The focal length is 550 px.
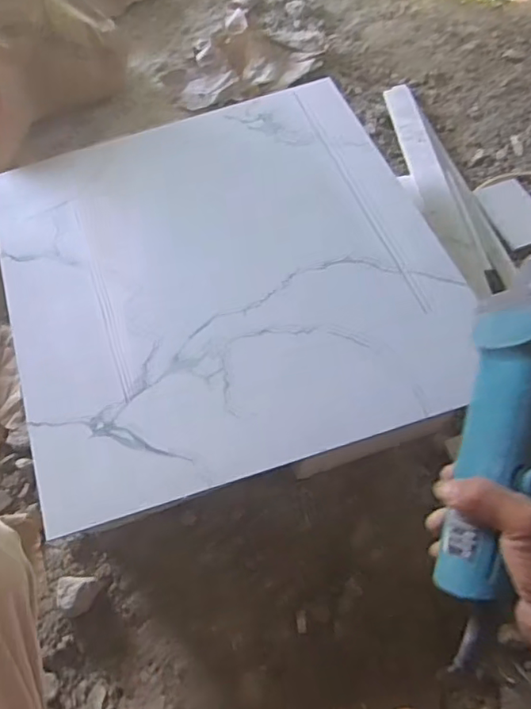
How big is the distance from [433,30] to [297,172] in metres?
0.651

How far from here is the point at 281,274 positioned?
0.773 metres

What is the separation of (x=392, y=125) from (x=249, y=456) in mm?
743

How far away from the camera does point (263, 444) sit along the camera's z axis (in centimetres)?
66.5

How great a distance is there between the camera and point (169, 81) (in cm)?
116.4

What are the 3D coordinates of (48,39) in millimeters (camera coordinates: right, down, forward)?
(-410, -590, 983)

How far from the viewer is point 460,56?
1.212 metres

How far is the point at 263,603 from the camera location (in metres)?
0.697

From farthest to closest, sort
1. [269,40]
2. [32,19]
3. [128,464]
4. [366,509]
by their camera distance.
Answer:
[269,40], [32,19], [366,509], [128,464]

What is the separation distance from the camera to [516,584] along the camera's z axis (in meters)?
0.376

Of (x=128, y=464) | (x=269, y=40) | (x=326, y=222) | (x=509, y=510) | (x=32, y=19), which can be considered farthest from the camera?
(x=269, y=40)

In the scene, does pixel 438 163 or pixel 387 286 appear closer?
pixel 387 286

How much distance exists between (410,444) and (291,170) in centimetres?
44.2

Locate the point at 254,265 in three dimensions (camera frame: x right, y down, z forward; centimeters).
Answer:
(-2.0, -12.3, 77.4)

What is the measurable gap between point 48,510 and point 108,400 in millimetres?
151

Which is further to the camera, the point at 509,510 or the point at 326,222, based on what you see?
the point at 326,222

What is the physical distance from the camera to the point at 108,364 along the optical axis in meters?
0.707

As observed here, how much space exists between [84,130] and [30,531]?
794 mm

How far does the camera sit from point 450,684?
668 mm

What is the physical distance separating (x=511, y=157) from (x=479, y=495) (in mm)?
861

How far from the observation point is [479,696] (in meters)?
0.663

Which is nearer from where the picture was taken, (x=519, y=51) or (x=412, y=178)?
(x=412, y=178)

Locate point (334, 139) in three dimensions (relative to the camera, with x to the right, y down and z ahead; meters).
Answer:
(0.101, -0.335, 0.887)
